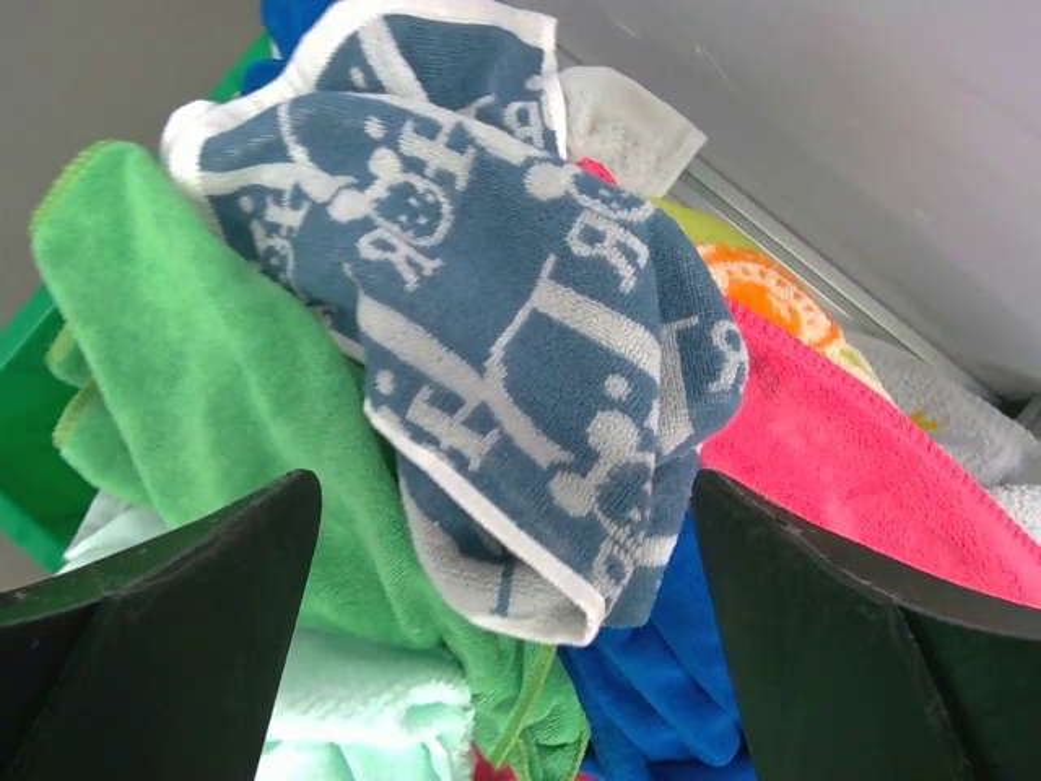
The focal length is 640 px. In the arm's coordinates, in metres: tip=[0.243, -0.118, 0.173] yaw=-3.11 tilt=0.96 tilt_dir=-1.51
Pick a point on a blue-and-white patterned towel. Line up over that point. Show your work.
Blue-and-white patterned towel: at (488, 326)
Where the gripper would land: (507, 479)
Error right in the picture ≈ -0.006 m
Error up in the picture ≈ 0.041 m
Picture right, in the arm's axes = (cos(yaw), sin(yaw)) = (cos(-3.11), sin(-3.11)) = (-1.000, -0.032)
Picture up, in the arm's axes = (-sin(yaw), cos(yaw)) = (0.032, -1.000)
Move = error right × picture right + error up × picture up = -0.006 × (-1.000, -0.032) + 0.041 × (0.032, -1.000) = (0.007, -0.041) m
Goal = tip + move = (0.243, -0.118) + (0.007, -0.041) = (0.250, -0.159) m
Length of the move = √(0.007² + (-0.041)²) = 0.042 m
Already lined up (within 0.02 m)? 0.042 ≥ 0.02, so no
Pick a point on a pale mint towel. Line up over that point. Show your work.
Pale mint towel: at (358, 716)
Where the gripper would land: (507, 479)
Error right in the picture ≈ -0.049 m
Error up in the picture ≈ -0.079 m
Picture right, in the arm's axes = (cos(yaw), sin(yaw)) = (cos(-3.11), sin(-3.11)) = (-1.000, -0.032)
Picture up, in the arm's axes = (-sin(yaw), cos(yaw)) = (0.032, -1.000)
Move = error right × picture right + error up × picture up = -0.049 × (-1.000, -0.032) + (-0.079) × (0.032, -1.000) = (0.046, 0.081) m
Goal = tip + move = (0.243, -0.118) + (0.046, 0.081) = (0.289, -0.037) m
Length of the move = √(0.046² + 0.081²) = 0.093 m
Already lined up (within 0.02 m)? 0.093 ≥ 0.02, so no
